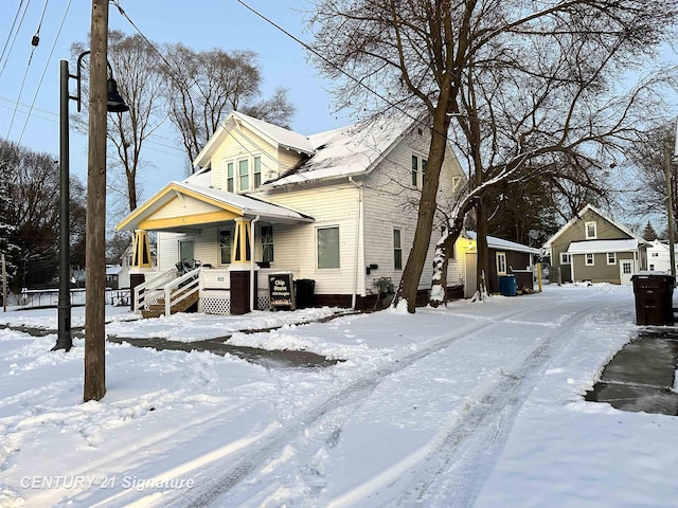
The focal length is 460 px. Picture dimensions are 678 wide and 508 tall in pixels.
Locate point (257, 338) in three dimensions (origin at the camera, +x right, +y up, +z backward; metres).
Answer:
(-1.63, -1.69, -9.26)

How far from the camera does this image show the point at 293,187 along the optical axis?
53.8 feet

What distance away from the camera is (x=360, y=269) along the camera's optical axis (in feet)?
49.6

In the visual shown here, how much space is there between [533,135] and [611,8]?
4898 mm

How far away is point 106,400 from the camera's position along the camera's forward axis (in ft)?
17.0

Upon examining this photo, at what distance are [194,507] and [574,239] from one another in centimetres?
4259

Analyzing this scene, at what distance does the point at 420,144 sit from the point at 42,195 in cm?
3858

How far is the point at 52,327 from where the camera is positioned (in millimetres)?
12820

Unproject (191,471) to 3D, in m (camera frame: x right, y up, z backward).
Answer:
(-1.13, -1.67, -3.54)

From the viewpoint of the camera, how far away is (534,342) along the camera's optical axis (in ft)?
27.9

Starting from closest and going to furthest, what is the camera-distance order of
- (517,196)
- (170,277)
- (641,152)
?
(641,152), (170,277), (517,196)

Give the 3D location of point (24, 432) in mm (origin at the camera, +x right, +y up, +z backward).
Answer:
(-2945, -1674, -4320)

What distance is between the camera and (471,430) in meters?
4.21

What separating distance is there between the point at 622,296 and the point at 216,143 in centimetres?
1936

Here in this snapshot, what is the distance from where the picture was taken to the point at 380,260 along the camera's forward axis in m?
16.1

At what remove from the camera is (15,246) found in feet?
114

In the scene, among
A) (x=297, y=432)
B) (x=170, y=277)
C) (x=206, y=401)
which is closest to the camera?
(x=297, y=432)

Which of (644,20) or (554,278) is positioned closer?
(644,20)

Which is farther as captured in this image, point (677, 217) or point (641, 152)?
point (677, 217)

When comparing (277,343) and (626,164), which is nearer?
(277,343)

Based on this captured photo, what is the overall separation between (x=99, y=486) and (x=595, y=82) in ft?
54.0

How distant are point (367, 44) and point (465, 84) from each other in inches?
192

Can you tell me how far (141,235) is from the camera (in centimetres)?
1788
